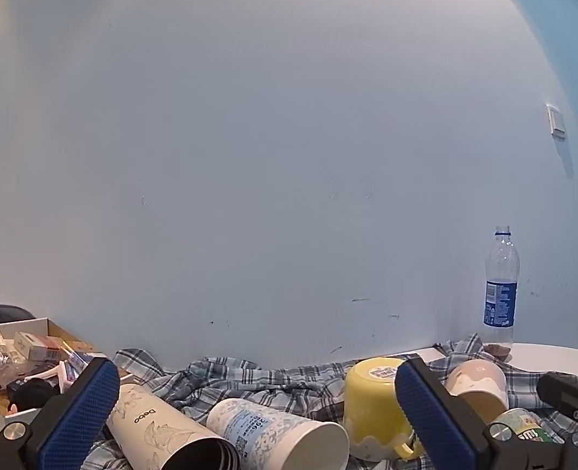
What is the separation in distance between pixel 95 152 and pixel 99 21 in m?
0.28

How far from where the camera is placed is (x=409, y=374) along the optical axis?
0.332 ft

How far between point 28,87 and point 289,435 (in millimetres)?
680

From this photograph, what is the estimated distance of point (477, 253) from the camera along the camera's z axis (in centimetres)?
63.0

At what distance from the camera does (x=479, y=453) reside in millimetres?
57

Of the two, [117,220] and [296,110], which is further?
[296,110]

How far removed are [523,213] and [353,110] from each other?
493 mm

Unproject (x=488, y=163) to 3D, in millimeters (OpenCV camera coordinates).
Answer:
(448, -167, 638)

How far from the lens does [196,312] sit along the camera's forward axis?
509mm

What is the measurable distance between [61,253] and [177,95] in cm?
32.5

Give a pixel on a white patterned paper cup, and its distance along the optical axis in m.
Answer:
(280,445), 0.219 m

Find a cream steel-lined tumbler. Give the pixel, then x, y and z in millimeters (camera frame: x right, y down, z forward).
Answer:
(172, 445), at (-86, 159, 204)

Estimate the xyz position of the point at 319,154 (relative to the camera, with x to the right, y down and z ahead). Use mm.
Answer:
(52, -135, 550)

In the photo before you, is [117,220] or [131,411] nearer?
[131,411]

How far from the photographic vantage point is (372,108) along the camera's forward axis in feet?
1.88

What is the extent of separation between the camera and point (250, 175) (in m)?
0.53

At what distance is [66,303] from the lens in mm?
456

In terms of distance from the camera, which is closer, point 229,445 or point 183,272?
point 229,445

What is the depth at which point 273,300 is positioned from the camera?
0.54 meters
